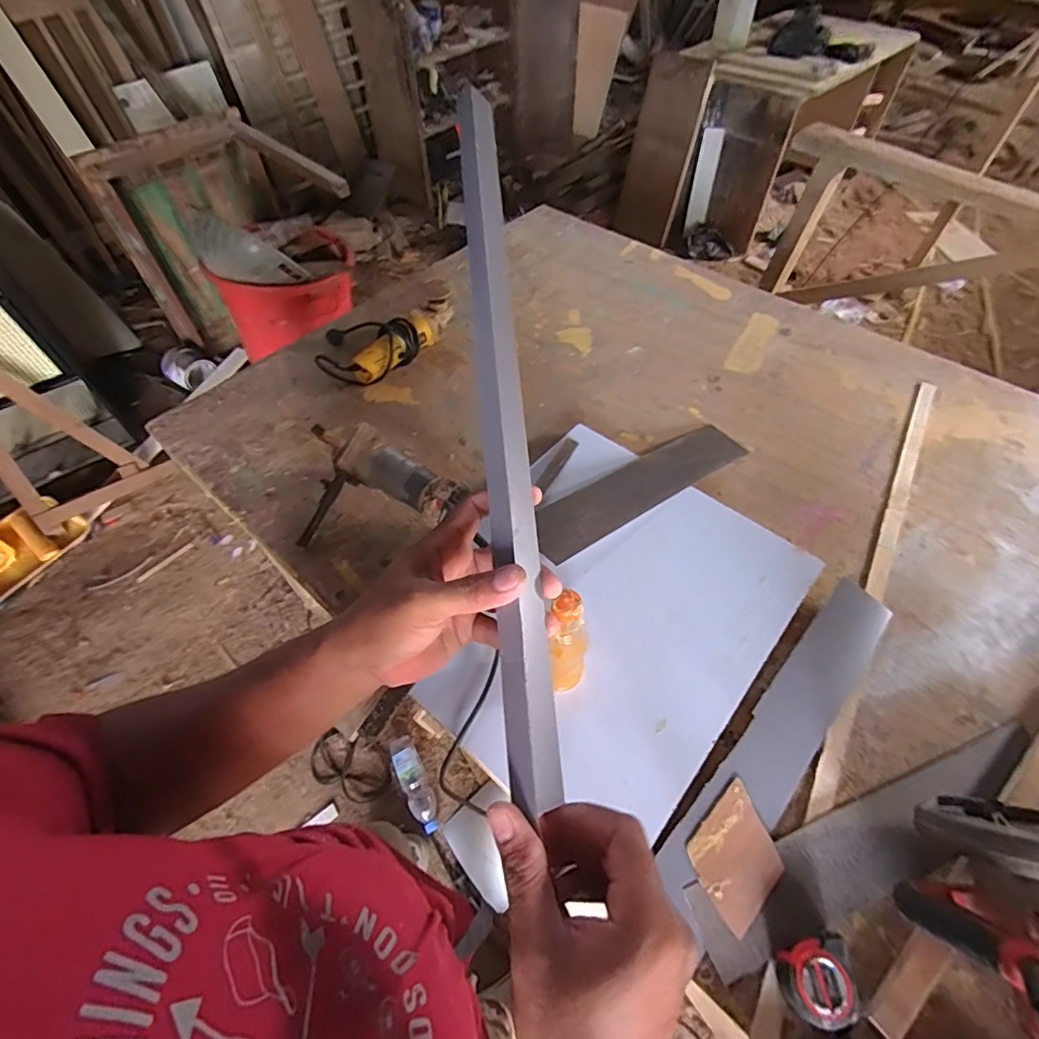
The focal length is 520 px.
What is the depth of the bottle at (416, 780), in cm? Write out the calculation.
Opposite edges: (394, 740), (433, 833)
Real size ≈ 26.3 cm
Apparent size = √((433 − 394)² + (833 − 740)²) = 101 px
Depth = focal length × real size / apparent size = 520 × 26.3 / 101 = 135.4 cm
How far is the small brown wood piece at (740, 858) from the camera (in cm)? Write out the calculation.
Opposite edges: (736, 776), (740, 939)
Real size ≈ 17.9 cm
Apparent size = √((740 − 736)² + (939 − 776)²) = 163 px
Depth = focal length × real size / apparent size = 520 × 17.9 / 163 = 57.1 cm
